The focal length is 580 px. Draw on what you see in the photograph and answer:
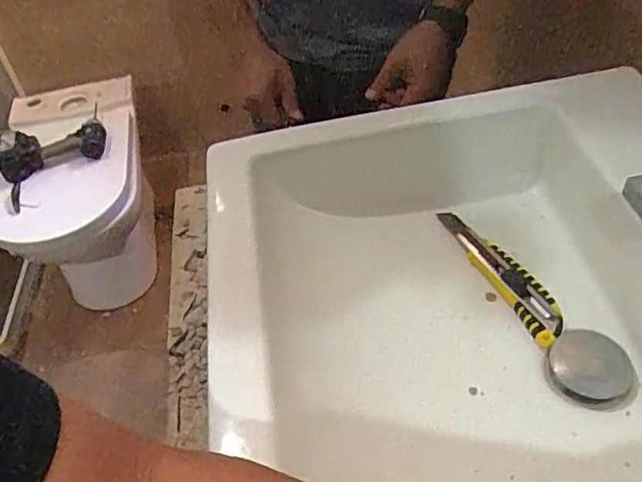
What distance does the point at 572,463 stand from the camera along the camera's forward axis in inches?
17.64

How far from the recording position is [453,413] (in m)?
0.48

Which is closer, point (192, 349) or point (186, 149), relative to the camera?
point (192, 349)

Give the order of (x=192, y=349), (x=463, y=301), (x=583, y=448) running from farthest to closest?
(x=192, y=349) > (x=463, y=301) > (x=583, y=448)

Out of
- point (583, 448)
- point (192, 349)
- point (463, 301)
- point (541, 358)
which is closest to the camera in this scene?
point (583, 448)

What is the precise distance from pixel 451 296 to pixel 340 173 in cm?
17.4

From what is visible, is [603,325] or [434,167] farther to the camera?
[434,167]

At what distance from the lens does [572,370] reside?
1.635 ft

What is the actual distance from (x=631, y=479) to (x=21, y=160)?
1624mm

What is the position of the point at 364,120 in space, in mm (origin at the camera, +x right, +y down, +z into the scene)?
(46, -126, 611)

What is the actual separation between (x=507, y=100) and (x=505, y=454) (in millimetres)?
360

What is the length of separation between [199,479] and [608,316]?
39.6 cm

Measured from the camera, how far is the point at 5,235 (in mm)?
1460

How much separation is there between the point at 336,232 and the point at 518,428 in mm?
256

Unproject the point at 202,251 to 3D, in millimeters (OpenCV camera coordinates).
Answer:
(-148, 13, 723)

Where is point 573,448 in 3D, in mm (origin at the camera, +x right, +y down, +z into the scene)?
(199, 163, 457)

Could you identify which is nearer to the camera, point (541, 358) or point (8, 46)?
point (541, 358)

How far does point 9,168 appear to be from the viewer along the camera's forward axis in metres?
1.57

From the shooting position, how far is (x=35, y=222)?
1515mm

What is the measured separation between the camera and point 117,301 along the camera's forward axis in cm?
170.8

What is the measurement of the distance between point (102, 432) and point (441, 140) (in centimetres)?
46.1

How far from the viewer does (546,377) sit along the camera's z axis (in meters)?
0.50

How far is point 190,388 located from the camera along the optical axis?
1.938 feet
